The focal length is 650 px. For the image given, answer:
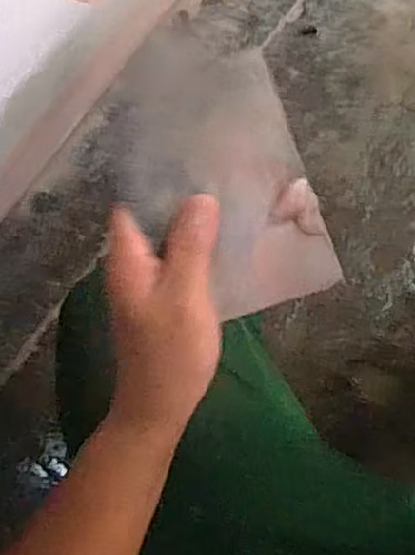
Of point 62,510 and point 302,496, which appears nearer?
point 62,510

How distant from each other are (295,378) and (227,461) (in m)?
0.35

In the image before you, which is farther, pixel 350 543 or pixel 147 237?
pixel 350 543

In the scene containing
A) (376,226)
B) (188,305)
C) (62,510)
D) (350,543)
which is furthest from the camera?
(376,226)

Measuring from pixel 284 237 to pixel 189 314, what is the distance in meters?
0.07

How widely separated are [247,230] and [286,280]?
3.9 centimetres

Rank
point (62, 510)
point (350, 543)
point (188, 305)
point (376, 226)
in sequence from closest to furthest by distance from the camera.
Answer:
point (188, 305) → point (62, 510) → point (350, 543) → point (376, 226)

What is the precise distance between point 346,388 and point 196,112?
0.60 metres

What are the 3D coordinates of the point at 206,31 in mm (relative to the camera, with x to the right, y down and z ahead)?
(-2, -340, 866)

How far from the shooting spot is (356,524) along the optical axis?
1.589 feet

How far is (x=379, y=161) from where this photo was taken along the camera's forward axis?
2.756ft

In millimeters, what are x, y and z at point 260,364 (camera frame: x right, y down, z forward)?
(49, 79, 605)

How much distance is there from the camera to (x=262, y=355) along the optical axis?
2.025 feet

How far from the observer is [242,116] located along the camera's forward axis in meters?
0.34

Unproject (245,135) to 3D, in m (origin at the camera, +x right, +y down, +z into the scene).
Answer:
(0.021, -0.077, 0.346)

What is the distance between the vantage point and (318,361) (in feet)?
2.80

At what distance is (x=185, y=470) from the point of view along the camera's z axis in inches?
19.70

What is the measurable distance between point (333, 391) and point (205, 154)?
0.58 meters

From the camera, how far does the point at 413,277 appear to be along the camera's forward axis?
837mm

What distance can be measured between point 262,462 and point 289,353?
13.21 inches

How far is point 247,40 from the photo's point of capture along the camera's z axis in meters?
0.85

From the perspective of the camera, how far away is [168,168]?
0.34 metres

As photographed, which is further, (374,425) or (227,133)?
(374,425)
